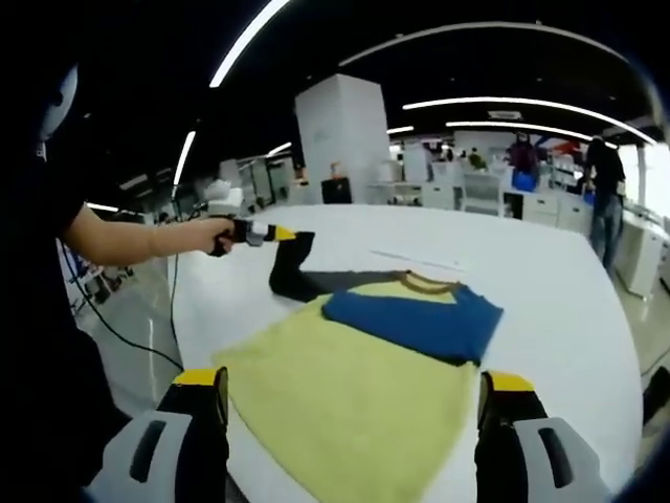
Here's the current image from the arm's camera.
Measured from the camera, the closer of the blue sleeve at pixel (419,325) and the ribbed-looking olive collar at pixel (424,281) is the blue sleeve.
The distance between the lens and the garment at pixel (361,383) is 25.8 centimetres.
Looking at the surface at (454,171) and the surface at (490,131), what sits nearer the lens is the surface at (454,171).
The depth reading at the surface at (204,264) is 81.0 centimetres.
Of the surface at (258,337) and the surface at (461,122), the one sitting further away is the surface at (461,122).
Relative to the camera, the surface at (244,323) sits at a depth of 41.0 centimetres.
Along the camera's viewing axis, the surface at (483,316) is 31.9 centimetres out.
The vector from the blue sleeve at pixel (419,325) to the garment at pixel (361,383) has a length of 13.5 centimetres.
